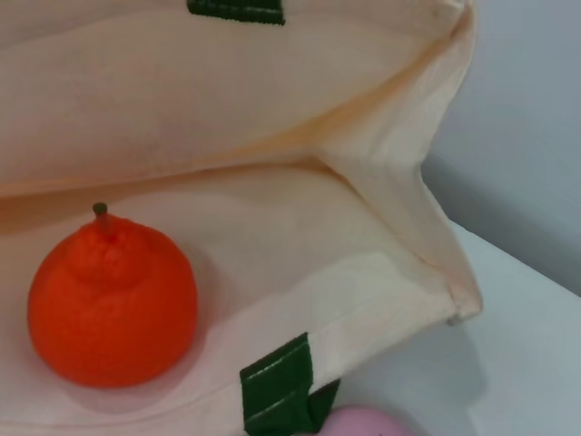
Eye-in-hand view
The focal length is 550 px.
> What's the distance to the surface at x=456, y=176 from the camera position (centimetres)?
42.8
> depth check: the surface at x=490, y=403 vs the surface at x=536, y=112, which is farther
surface at x=536, y=112
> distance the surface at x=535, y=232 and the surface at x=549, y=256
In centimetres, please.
2.2
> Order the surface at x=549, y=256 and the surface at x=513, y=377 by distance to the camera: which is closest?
surface at x=513, y=377
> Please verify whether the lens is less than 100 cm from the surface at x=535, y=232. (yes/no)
Yes.
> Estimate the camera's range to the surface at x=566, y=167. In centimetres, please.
36.4
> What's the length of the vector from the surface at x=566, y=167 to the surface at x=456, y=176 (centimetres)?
8.3
